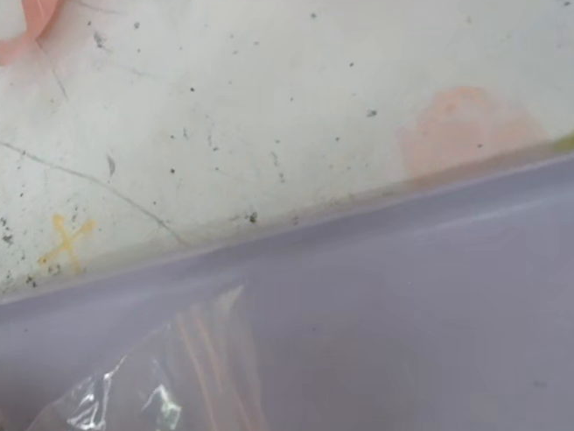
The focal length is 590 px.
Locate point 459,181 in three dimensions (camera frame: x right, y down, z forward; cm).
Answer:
(4.8, -0.9, 17.8)

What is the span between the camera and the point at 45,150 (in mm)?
223

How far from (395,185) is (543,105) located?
4.8cm

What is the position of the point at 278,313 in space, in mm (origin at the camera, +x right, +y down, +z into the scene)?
(-4, 28, 185)

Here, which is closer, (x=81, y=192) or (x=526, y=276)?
(x=526, y=276)

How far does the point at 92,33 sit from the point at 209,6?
2.04 inches

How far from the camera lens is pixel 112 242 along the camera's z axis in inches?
8.12

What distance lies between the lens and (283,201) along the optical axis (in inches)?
7.69

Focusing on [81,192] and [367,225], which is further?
[81,192]

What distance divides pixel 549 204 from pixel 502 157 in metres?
0.018

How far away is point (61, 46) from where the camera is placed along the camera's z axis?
0.776ft

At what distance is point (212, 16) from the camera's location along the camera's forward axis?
225 mm

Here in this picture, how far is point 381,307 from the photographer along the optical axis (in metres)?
0.180

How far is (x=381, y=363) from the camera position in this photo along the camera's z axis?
17.6cm

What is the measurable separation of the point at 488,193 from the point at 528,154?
0.018 meters

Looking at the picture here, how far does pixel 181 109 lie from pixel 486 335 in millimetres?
123

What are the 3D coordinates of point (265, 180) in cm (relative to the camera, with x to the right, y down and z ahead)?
(-0.9, -1.1, 19.9)

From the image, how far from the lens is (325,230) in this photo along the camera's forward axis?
0.187 meters

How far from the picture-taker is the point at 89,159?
0.715 feet

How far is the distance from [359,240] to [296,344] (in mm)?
35
